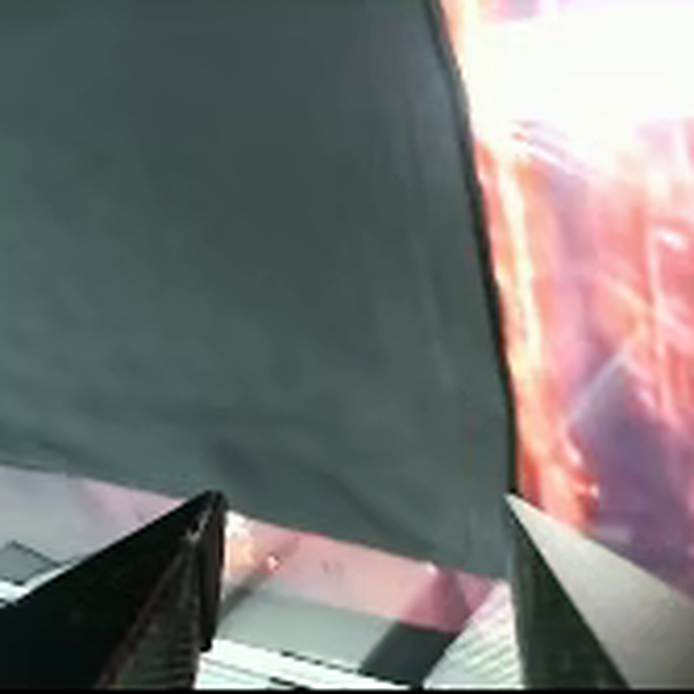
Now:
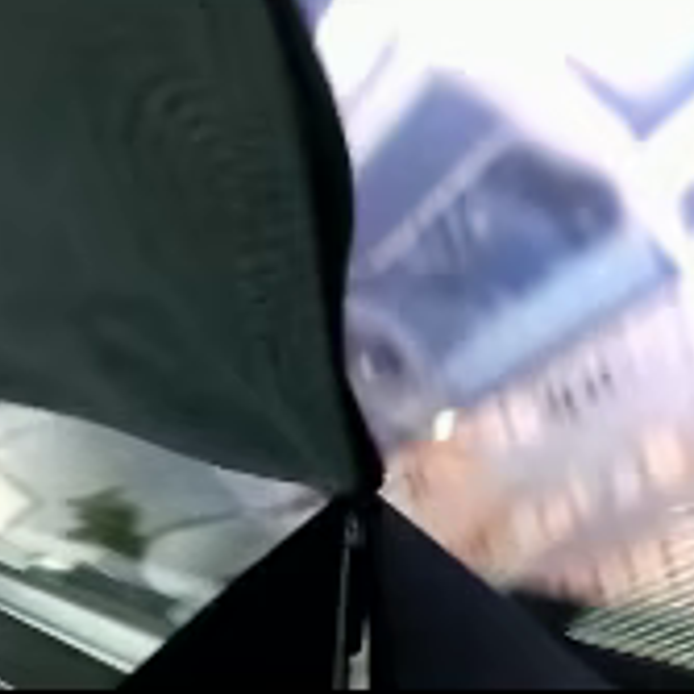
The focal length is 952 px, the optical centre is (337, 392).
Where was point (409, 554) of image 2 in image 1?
on the gripper
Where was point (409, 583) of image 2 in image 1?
on the gripper
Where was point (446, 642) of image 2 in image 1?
on the gripper
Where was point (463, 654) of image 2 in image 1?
on the gripper
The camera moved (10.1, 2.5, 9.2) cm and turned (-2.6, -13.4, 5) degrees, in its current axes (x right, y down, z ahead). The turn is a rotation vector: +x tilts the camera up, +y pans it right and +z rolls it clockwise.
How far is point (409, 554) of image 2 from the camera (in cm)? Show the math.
In image 1: it moves with the camera, so can't triangulate
Depth by eye ≈ 13.6 cm
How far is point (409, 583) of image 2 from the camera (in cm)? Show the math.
In image 1: it moves with the camera, so can't triangulate
Depth by eye ≈ 12.6 cm
